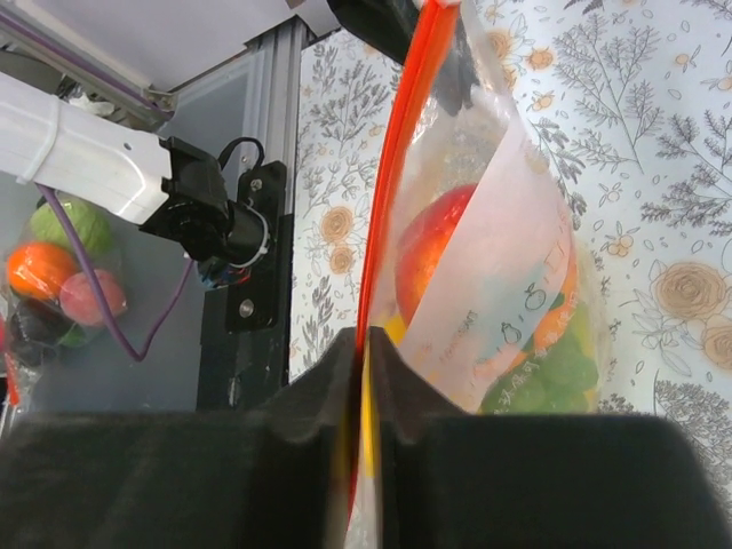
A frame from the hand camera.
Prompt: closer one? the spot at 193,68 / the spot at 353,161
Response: The spot at 353,161.

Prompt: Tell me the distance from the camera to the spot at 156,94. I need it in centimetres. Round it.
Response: 71 centimeters.

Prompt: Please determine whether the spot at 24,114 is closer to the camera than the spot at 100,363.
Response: Yes.

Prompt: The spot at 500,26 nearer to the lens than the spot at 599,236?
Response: No.

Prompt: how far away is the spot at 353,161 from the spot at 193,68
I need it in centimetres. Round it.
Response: 37 centimeters.

